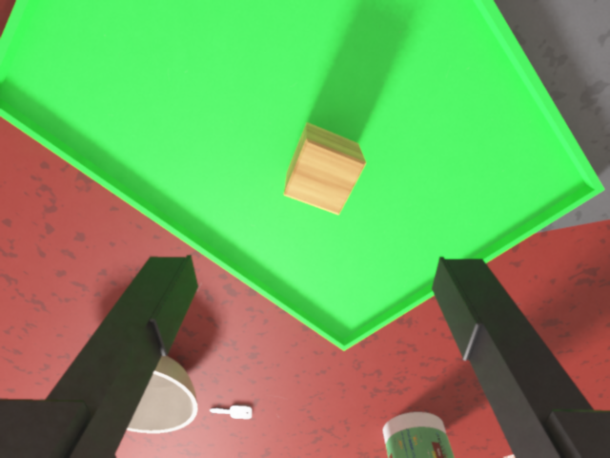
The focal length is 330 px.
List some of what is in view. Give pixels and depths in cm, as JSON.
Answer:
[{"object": "cube", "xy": [323, 169], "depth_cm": 16.9}, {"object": "key", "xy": [235, 410], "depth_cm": 35.2}, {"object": "tray", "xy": [243, 109], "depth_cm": 18.5}]

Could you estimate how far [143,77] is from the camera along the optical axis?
0.579ft

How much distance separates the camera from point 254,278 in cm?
24.9

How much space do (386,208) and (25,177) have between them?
23.6 cm

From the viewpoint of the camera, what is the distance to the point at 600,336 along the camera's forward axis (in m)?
0.291

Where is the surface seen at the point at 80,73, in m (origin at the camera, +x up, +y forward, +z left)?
(0.083, 0.176, 0.120)

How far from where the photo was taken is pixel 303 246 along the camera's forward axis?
23.5cm

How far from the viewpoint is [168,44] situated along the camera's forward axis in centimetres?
16.8

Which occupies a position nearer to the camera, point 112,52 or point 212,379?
point 112,52

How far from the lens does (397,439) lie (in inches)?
13.58

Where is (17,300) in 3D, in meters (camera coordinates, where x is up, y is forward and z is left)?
(-0.058, 0.271, 0.237)

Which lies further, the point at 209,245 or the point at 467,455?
the point at 467,455

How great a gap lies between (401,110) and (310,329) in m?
0.193

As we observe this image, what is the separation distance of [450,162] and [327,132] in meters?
0.079

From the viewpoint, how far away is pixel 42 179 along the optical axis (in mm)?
214

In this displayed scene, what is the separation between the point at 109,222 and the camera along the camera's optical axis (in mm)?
231

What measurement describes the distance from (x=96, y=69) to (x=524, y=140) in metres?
0.243
